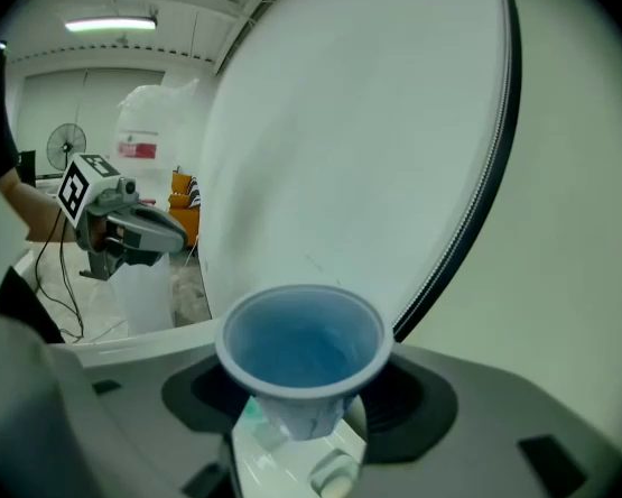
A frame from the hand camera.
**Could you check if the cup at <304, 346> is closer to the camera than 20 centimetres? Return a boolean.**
true

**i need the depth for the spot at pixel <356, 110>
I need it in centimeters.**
~19.5 centimetres

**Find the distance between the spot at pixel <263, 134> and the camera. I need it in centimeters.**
~40.4 centimetres

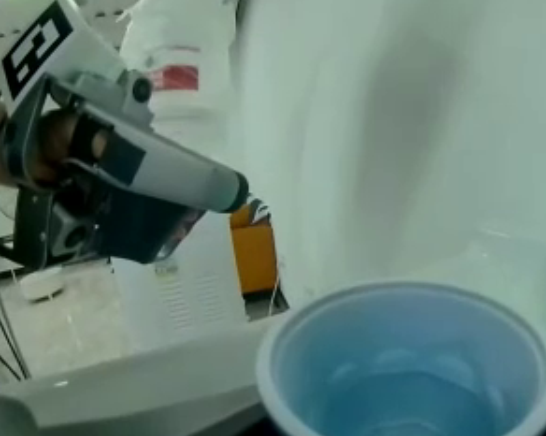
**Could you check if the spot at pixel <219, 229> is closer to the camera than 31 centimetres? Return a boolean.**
false

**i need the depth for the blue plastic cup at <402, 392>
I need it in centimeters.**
~8.5 centimetres

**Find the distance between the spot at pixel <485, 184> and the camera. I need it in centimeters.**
~25.4 centimetres

